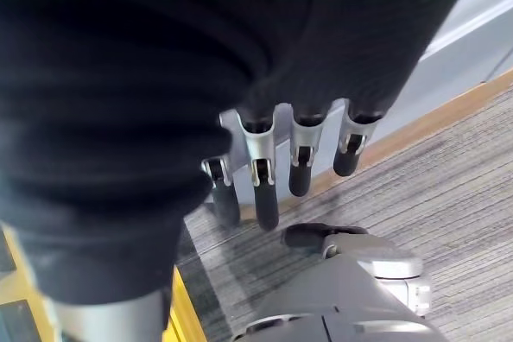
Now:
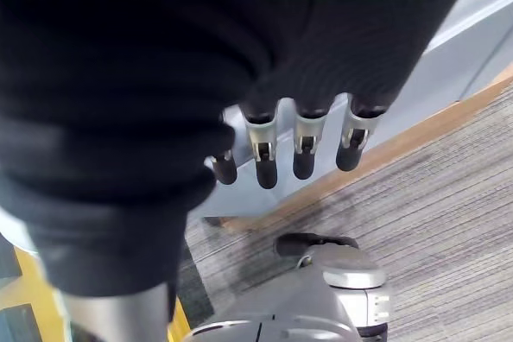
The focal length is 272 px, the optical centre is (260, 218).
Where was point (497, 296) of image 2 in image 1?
[510, 285]
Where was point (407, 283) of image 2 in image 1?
hidden
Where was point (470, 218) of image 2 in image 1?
[484, 206]
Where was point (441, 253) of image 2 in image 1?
[455, 242]
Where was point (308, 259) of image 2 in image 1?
[334, 249]
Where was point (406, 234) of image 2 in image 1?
[419, 223]
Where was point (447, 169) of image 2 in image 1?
[461, 156]
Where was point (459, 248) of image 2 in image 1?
[473, 237]
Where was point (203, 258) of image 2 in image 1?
[207, 250]
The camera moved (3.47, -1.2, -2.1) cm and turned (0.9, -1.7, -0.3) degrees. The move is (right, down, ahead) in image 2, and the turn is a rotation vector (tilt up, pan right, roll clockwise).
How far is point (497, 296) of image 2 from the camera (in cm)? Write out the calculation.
Same point in image 1: (510, 285)
Lens distortion: small
Without the rotation = (510, 285) rotated by (-0.9, 1.7, 0.3) degrees = (526, 293)
Shift in x = 526 - 497 = 29 px
Pixels from centre = 526 - 260 = 266 px
Depth = (focal length * move right - pixels from centre * move ahead) / shift = (272 * 3.47 - 266 * (-2.1)) / 29 = (943.84 - (-558.6)) / 29 = 1502.44 / 29 = 51.8 cm
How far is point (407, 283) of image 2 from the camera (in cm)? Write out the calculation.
Same point in image 1: hidden, so can't triangulate
Estimated depth ≈ 55.2 cm
